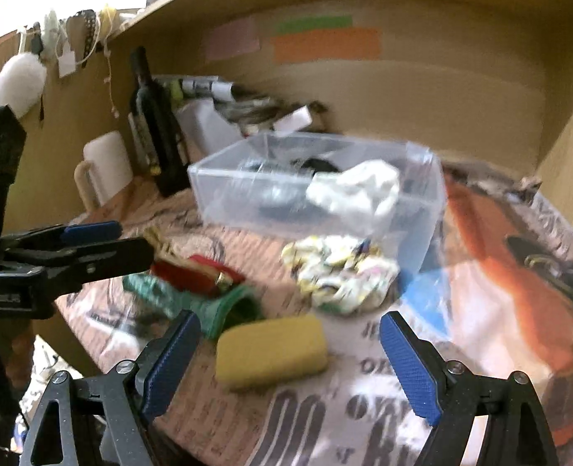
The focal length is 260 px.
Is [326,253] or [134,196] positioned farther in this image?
[134,196]

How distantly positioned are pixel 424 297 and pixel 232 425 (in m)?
0.170

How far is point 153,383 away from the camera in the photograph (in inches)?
2.38

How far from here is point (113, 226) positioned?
18.9cm

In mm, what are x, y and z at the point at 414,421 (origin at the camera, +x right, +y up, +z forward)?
(72, -105, 101)

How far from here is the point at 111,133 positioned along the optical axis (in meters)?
0.360

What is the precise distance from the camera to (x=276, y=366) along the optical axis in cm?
12.3

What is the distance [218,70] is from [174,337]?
59.0 centimetres

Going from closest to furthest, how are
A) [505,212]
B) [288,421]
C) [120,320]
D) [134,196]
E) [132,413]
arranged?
1. [132,413]
2. [288,421]
3. [120,320]
4. [505,212]
5. [134,196]

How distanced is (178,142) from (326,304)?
37.8 centimetres

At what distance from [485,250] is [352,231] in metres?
0.162

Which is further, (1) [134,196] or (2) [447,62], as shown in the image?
(1) [134,196]

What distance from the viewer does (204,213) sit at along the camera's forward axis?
0.300m

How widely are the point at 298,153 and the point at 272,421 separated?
1.151 ft

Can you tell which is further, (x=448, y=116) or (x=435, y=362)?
(x=448, y=116)

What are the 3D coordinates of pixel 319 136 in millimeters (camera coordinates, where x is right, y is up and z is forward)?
(45, 136, 341)

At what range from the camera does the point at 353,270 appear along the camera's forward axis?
21.1cm

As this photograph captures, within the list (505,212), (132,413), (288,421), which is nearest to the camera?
(132,413)

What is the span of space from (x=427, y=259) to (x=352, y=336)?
4.67 inches

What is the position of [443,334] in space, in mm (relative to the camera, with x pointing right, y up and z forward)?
(108, -68, 142)

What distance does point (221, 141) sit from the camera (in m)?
0.416

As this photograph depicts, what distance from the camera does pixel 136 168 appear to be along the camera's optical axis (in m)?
0.445

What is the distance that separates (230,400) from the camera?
13.1 cm
